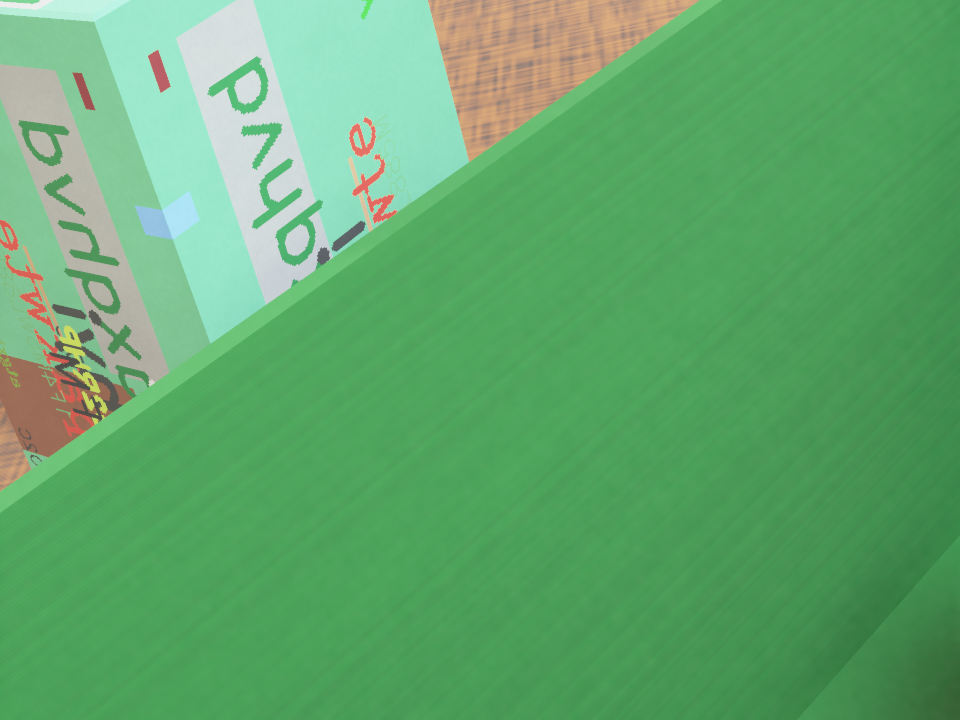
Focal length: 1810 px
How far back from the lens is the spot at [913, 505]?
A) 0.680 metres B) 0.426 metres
B)
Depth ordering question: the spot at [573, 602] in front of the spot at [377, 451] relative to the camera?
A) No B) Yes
A)
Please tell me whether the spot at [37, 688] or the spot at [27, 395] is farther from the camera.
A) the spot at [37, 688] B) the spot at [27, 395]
B)
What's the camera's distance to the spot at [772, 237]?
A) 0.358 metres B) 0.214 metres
A)
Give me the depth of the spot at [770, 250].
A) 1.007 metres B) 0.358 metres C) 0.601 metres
B)
